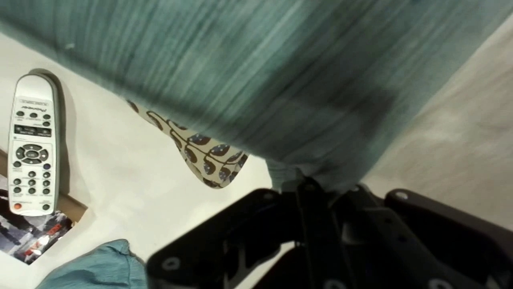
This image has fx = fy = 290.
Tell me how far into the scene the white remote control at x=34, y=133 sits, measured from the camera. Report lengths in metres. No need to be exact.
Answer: I'd estimate 0.33 metres.
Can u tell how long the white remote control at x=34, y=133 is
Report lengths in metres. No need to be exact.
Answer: I make the white remote control at x=34, y=133 about 0.17 metres.
